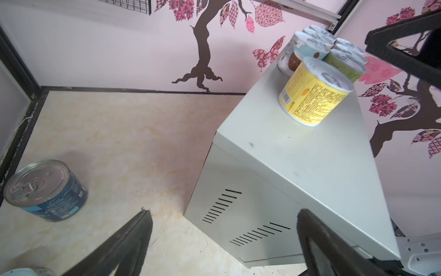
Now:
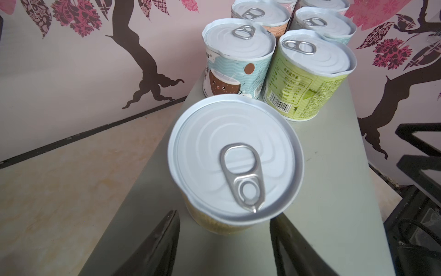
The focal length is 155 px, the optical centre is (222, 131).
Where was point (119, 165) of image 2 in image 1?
[162, 120]
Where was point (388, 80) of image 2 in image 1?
[378, 124]
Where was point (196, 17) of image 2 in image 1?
[250, 37]
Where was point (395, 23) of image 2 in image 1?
[388, 85]
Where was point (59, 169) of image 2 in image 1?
[116, 107]
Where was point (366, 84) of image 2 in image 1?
[362, 124]
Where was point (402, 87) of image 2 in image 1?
[388, 131]
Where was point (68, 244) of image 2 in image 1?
[116, 160]
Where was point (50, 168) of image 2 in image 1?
[109, 104]
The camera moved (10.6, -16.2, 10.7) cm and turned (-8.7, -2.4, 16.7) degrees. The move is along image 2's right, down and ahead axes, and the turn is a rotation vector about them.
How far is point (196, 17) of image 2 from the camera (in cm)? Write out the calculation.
Same point in image 1: (250, 37)
Lens distortion: small, but non-square pixels can throw off triangulation
Depth by eye ≈ 51.5 cm
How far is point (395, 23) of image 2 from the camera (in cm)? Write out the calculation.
Same point in image 1: (388, 85)
Lens distortion: small, but non-square pixels can throw off triangulation
Depth by eye ≈ 43.7 cm
